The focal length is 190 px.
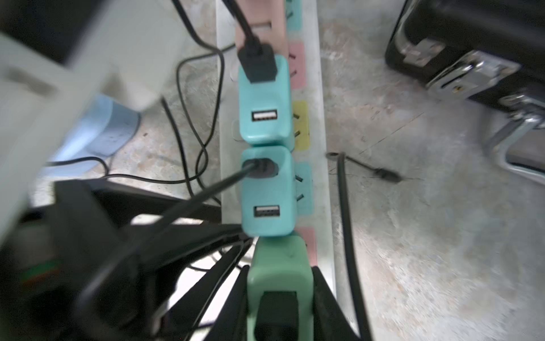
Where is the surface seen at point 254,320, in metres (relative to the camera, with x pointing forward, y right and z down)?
(0.077, -0.009, 0.057)

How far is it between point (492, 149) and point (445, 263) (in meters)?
0.093

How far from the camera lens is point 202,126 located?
172 mm

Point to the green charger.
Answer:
[277,254]

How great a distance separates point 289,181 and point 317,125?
0.200 ft

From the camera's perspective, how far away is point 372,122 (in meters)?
0.164

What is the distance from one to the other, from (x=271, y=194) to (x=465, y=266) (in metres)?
0.175

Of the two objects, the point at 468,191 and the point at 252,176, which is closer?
the point at 252,176

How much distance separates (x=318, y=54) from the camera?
0.142 metres

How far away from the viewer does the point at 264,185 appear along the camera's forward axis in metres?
0.091

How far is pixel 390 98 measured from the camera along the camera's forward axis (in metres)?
0.164

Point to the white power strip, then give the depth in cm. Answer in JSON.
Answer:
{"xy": [314, 91], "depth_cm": 13.9}

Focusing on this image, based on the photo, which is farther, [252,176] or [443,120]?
[443,120]

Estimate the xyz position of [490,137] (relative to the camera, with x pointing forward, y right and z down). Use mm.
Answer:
(157, 175, -24)

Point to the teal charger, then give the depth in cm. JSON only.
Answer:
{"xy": [266, 188], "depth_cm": 9.1}

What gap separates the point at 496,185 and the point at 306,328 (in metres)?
0.190

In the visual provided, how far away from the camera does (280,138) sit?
9.2 centimetres

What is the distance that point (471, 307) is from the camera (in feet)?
0.491

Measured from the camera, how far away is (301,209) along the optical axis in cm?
13.4

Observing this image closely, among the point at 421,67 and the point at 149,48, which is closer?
the point at 149,48
